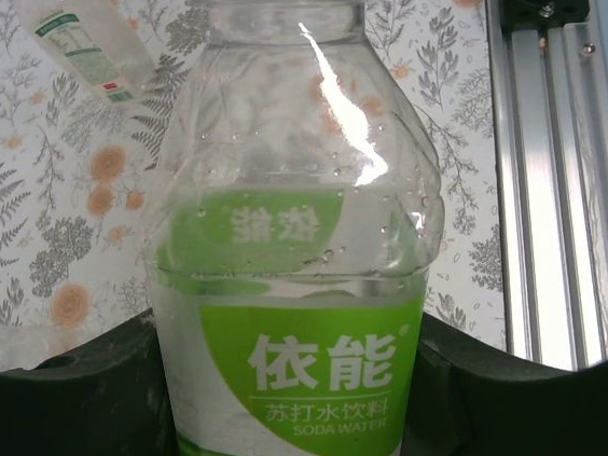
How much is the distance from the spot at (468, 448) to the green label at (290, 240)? Best guess: 41 millimeters.
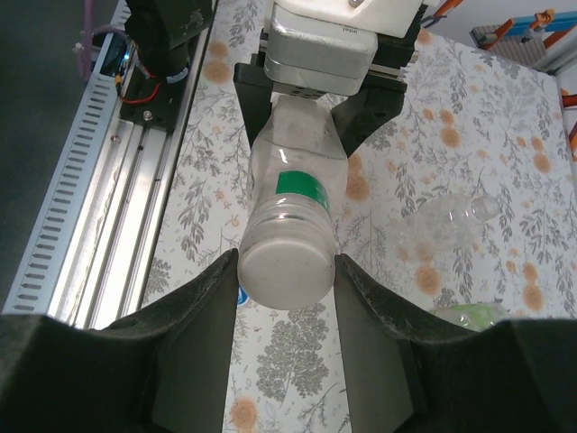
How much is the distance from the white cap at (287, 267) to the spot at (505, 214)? Best guess: 591 millimeters.
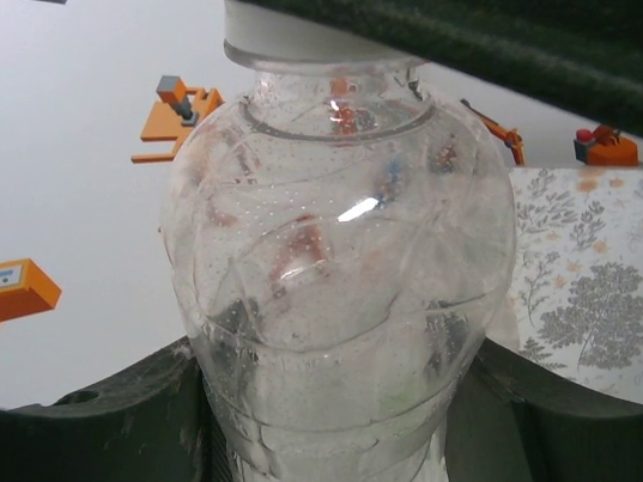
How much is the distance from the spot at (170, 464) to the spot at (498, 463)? Best guess: 54 millimeters.
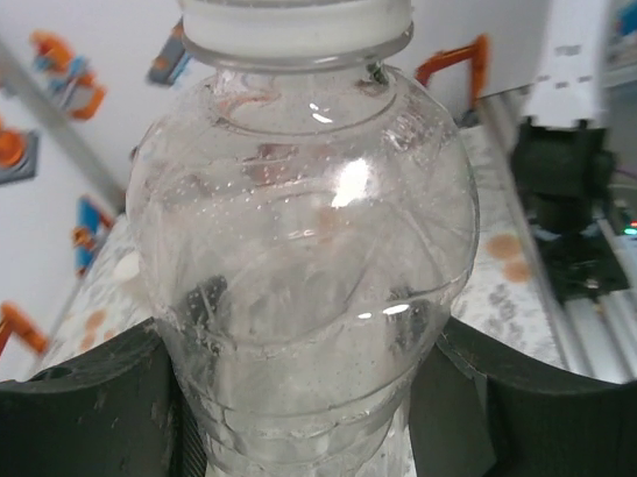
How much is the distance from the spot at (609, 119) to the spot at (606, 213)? Best guess: 184 millimeters.
